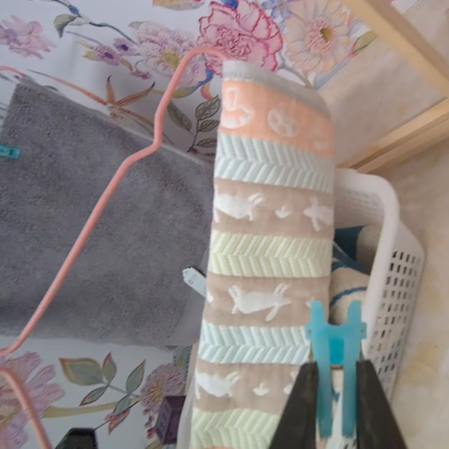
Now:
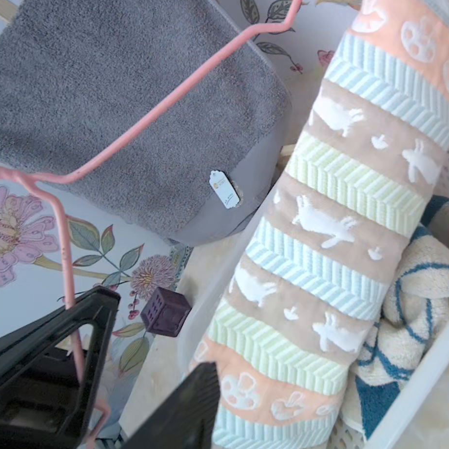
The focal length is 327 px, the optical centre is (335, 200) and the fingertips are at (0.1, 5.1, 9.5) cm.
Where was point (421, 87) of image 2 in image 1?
[299, 156]
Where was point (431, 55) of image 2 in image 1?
[296, 129]
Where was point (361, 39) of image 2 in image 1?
[237, 135]
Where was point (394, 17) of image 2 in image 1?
[259, 110]
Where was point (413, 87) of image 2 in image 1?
[293, 158]
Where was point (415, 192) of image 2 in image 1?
[323, 238]
